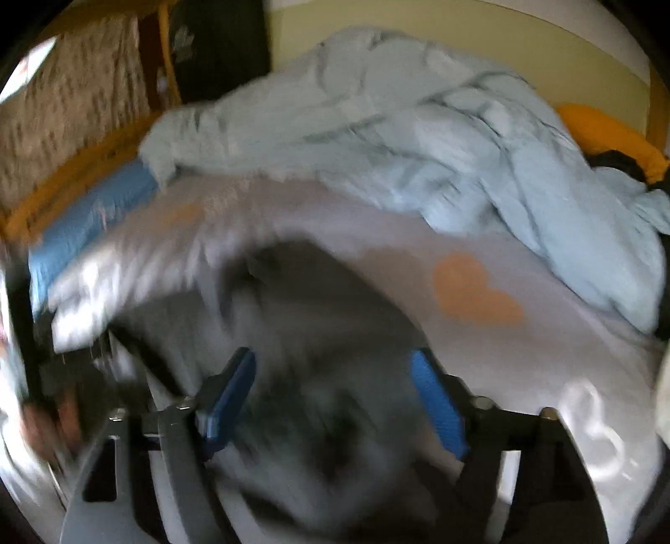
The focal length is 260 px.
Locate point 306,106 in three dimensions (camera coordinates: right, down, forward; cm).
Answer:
(-6.0, -38.4, 46.1)

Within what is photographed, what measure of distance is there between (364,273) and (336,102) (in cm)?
37.6

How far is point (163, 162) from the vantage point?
61.7cm

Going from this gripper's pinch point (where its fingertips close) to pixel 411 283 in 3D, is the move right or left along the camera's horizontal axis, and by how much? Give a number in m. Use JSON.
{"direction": "right", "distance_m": 0.095}

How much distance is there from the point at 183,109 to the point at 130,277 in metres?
0.651

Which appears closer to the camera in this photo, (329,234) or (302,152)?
(329,234)

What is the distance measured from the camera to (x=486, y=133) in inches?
13.53

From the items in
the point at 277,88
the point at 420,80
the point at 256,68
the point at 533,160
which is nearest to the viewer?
the point at 533,160

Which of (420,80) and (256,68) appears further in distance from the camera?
(256,68)

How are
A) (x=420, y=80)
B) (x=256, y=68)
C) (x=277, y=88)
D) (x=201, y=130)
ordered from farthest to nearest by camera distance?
(x=256, y=68)
(x=201, y=130)
(x=277, y=88)
(x=420, y=80)

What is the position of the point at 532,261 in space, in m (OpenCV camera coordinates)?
(0.307, -0.033, 0.311)

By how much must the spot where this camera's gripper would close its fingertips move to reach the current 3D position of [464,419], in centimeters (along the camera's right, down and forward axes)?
(3.8, 0.4, -6.8)

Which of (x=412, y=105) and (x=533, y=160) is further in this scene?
(x=412, y=105)

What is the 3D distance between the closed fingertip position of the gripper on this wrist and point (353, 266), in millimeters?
226

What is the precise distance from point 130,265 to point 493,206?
0.665 metres

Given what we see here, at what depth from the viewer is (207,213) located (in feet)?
1.593

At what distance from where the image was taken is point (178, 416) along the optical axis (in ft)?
0.203

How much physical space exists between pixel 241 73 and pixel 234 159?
508 millimetres

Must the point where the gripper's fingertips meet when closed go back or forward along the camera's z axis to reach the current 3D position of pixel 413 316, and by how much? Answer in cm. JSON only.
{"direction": "forward", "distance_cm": 14.8}

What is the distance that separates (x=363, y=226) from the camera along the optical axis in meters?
0.407

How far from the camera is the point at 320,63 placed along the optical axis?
46.1cm

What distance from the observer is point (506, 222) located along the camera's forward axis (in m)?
0.340

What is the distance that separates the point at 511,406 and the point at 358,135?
52.5 centimetres

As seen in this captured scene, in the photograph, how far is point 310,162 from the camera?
527 mm

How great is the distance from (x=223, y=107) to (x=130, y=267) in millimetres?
551

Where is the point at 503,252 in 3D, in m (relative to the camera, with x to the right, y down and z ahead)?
(0.258, -0.045, 0.328)

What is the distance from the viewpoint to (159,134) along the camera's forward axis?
1.906 ft
